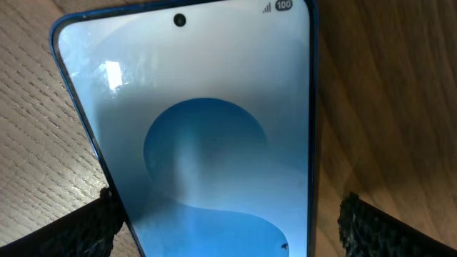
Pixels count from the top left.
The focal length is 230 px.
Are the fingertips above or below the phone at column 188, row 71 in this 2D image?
The fingertips appear below the phone at column 188, row 71 in the 2D image.

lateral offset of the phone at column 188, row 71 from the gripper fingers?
About 0.4 in to the left.

